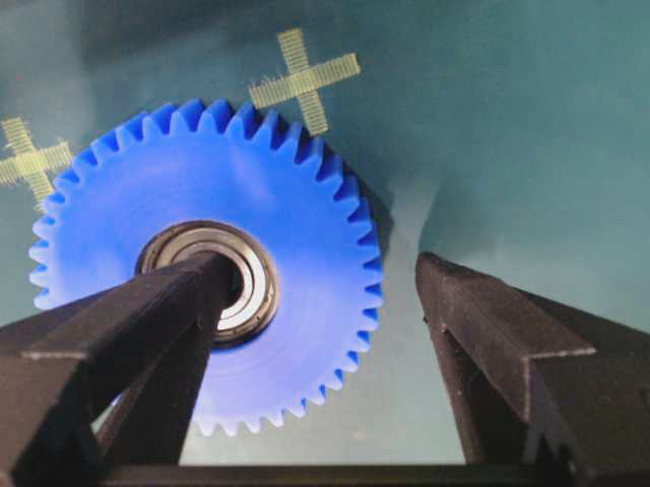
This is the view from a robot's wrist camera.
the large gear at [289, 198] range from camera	149 mm.
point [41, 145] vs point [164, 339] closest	Point [164, 339].
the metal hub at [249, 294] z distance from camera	162 mm.
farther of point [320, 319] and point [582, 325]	Point [320, 319].
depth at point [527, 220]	171 mm.
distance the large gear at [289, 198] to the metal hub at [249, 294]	28 mm.
